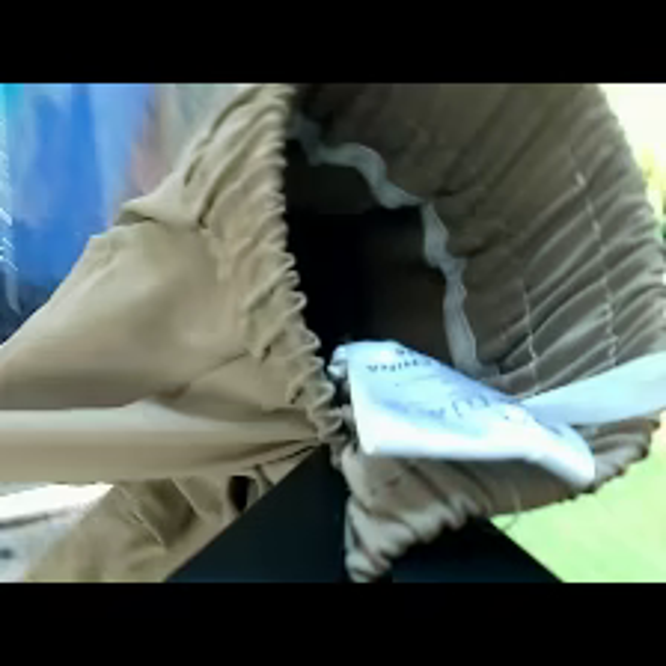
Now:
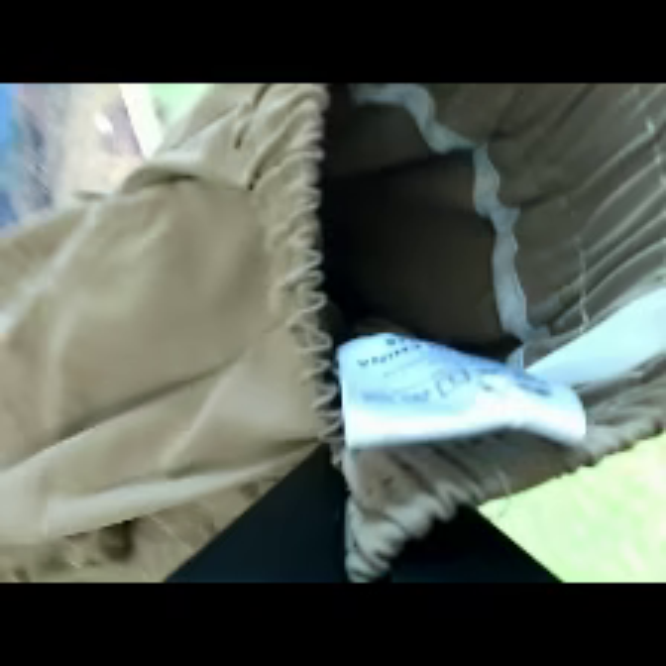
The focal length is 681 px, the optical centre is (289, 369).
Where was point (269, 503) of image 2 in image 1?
on the gripper
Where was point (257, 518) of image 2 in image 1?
on the gripper
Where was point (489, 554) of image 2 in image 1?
on the gripper
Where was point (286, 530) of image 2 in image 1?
on the gripper
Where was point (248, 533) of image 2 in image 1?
on the gripper
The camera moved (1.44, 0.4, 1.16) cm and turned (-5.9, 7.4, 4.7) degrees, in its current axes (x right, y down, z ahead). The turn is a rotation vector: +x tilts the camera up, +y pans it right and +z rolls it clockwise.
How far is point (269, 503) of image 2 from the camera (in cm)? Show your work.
In image 1: it moves with the camera, so can't triangulate
Depth ≈ 12.3 cm
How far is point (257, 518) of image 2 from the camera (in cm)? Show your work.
In image 1: it moves with the camera, so can't triangulate
Depth ≈ 11.7 cm
